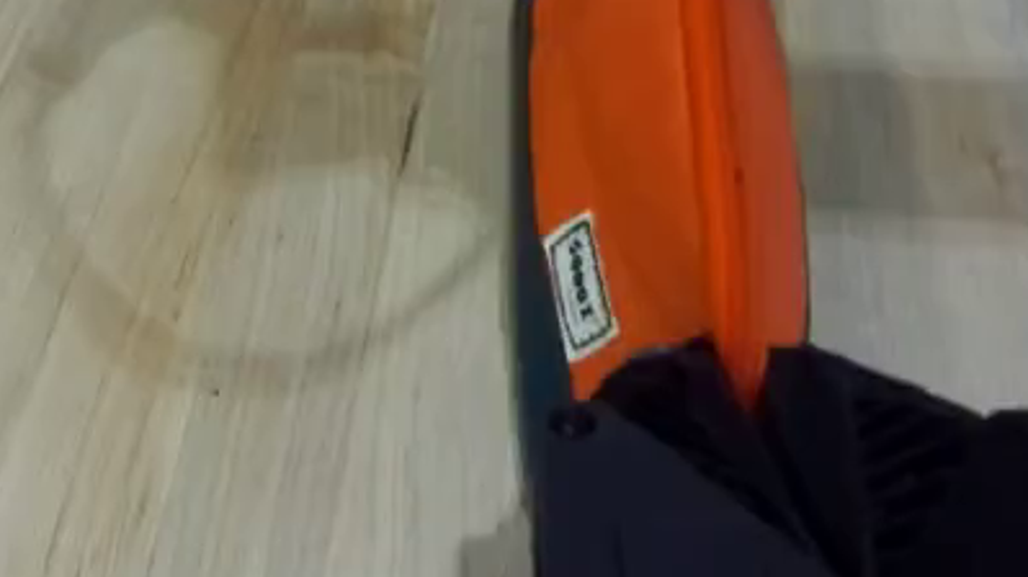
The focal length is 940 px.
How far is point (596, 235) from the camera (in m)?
0.226
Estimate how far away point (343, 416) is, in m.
0.270
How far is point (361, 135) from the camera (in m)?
0.319
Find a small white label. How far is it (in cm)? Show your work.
Position in the image: (583, 287)
Opposite edges: (566, 223), (594, 354)
Span in pixels = sqrt((594 - 566)**2 + (354 - 223)**2) = 134 px
Physical span ~ 3.3 cm
Depth = focal length * physical span / span in pixels = 940 * 3.3 / 134 = 23.1 cm
